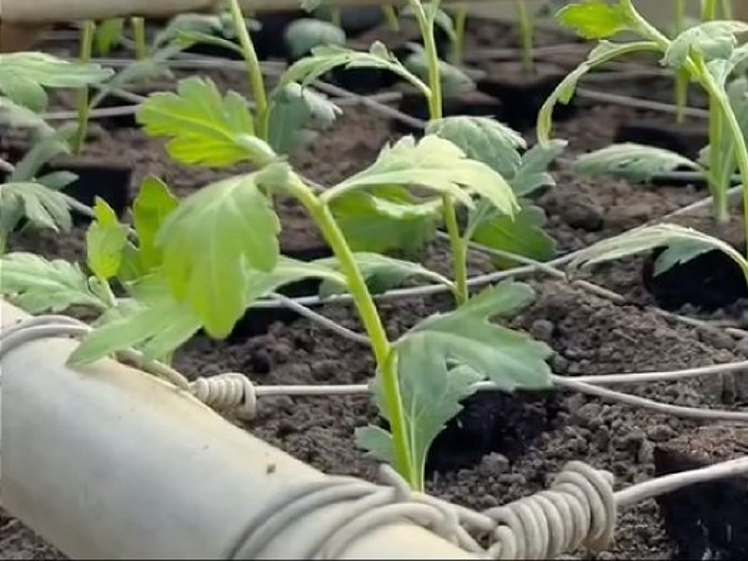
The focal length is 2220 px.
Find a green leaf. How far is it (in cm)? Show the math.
Pixel: (432, 173)
Endpoints: (325, 192), (505, 182)
Span in pixels = sqrt((505 - 325)**2 + (192 - 182)**2) = 180 px
Physical span ~ 3.6 cm
Distance = focal length * physical span / span in pixels = 2220 * 3.6 / 180 = 44.4 cm
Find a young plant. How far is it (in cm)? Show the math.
Pixel: (253, 266)
Endpoints: (5, 258), (545, 348)
Span in pixels = sqrt((545 - 5)**2 + (348 - 258)**2) = 547 px
Physical span ~ 10.9 cm
Distance = focal length * physical span / span in pixels = 2220 * 10.9 / 547 = 44.2 cm
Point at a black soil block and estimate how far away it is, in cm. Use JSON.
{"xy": [714, 272], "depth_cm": 65.0}
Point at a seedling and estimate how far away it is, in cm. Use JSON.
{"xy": [432, 82], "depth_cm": 57.2}
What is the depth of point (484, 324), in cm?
43.5
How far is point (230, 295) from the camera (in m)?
0.413
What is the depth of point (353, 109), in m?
0.869
